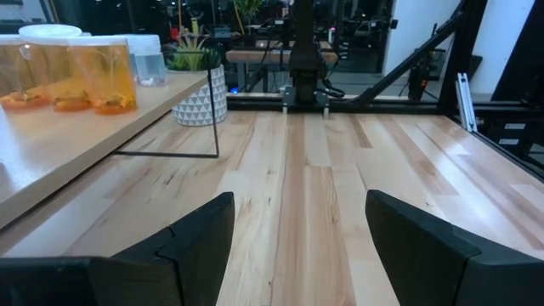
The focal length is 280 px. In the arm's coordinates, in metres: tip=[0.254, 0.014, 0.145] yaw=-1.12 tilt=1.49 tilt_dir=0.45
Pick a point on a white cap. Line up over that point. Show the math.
White cap: pixel (40, 34)
Spot straight below the gripper: below the image
Offset right in the image: about -0.217 m
Offset up in the image: about 0.169 m
Image right, in the arm's axes = (cos(yaw), sin(yaw)) = (cos(-1.12), sin(-1.12)) = (0.436, -0.900)
Image up, in the arm's axes = (-sin(yaw), cos(yaw)) = (0.900, 0.436)
Move = offset right * image right + offset up * image up = -0.217 * (0.436, -0.900) + 0.169 * (0.900, 0.436) = (0.057, 0.269) m
New position = tip + move = (0.254, 0.014) + (0.057, 0.269) = (0.311, 0.283) m
Length of the move = sqrt(0.057^2 + 0.269^2) = 0.275 m
Already lined up (within 0.02 m)? 0.275 >= 0.02, so no
